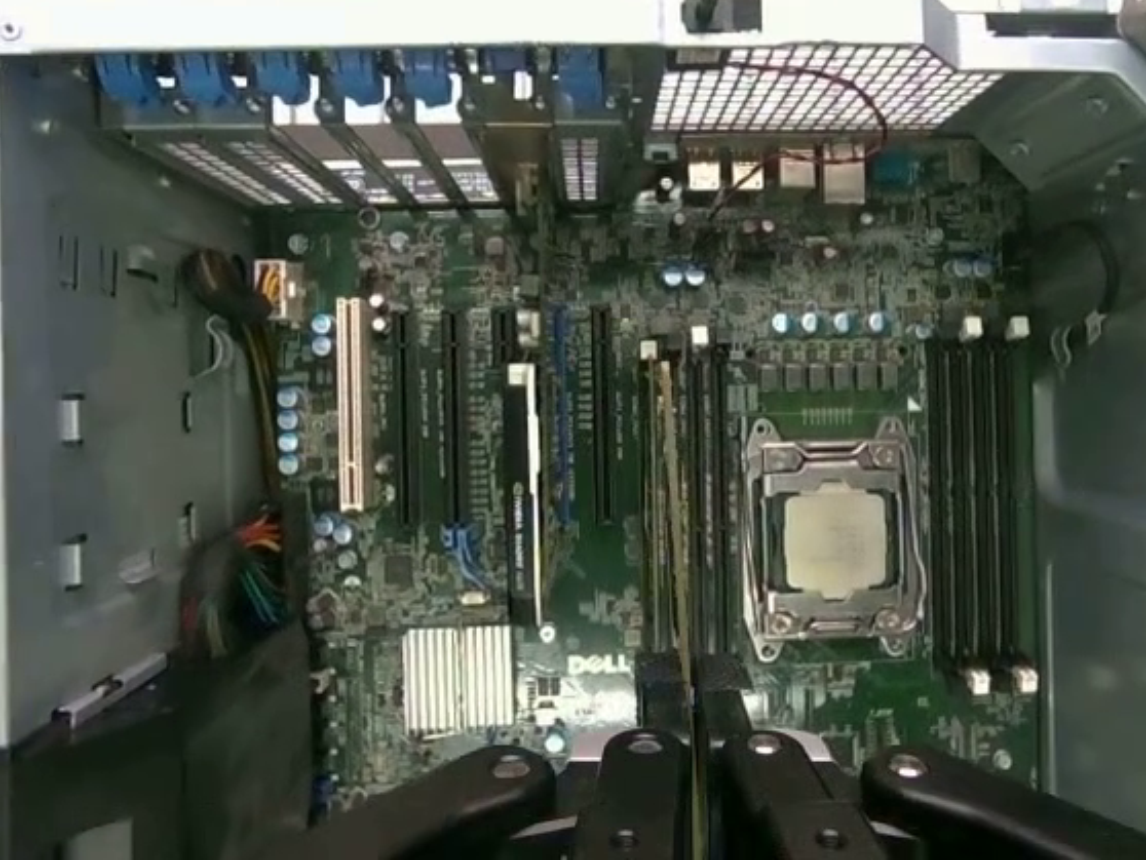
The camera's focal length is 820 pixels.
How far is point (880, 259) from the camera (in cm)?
35.3
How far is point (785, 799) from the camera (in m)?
0.098
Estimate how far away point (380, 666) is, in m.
0.338
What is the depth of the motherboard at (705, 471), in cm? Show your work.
Physical size ≈ 31.5 cm
Edge pixels: (288, 488), (1027, 459)
Size in pixels = √((1027 - 288)² + (488 - 459)²) = 740 px
Depth = focal length × physical size / size in pixels = 820 × 31.5 / 740 = 34.9 cm
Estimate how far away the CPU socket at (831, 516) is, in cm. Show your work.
Physical size ≈ 8.3 cm
Edge pixels: (829, 441), (836, 636)
Size in pixels = √((836 - 829)² + (636 - 441)²) = 195 px
Depth = focal length × physical size / size in pixels = 820 × 8.3 / 195 = 34.9 cm
